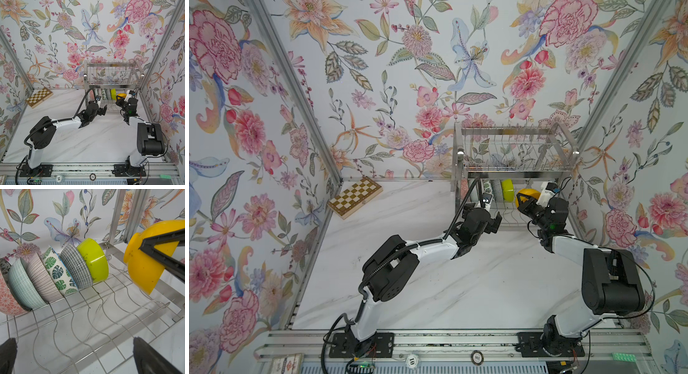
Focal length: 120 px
Q: how much do we shift the wrist sideways to center the fingers on the pale mint bowl @ column 23, row 283
Tell me briefly.
A: Roughly 8.8 cm to the left.
Q: Sideways, where's the lime green bowl @ column 95, row 259 compared to the fingertips? Tell me briefly.
A: Probably 4.7 cm to the right.
Q: Relative to the claw's center line in the wrist camera, how far up or down is the orange-yellow bowl @ column 141, row 268? Tell me briefly.
A: Just 1.9 cm up.
Q: Along the gripper's pointing direction, how far is the fingertip plane from the orange-yellow bowl @ column 141, row 268? Tell me briefly.
A: Looks like 9.8 cm.
Q: I want to know the distance between the gripper fingertips and the leaf-print bowl @ column 58, row 270. Tell me briefly.
A: I estimate 15.7 cm.
Q: Am I closer to the striped bowl @ column 42, row 278 or to the black-and-white bowl @ column 76, row 267? Tell me briefly.
A: Nearer: the striped bowl
Q: Looking down the gripper's axis, how far ahead of the tips is the pale mint bowl @ column 23, row 283? Tell me briefly.
A: 12.6 cm from the fingertips.
